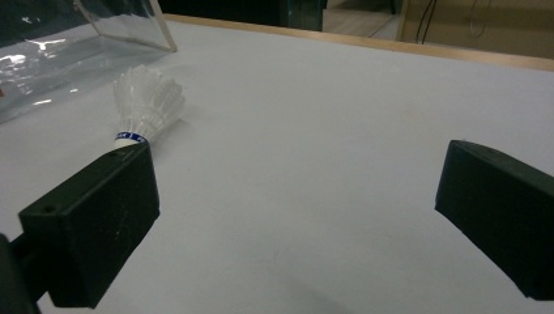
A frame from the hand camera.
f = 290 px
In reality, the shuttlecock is 2.2 inches wide.
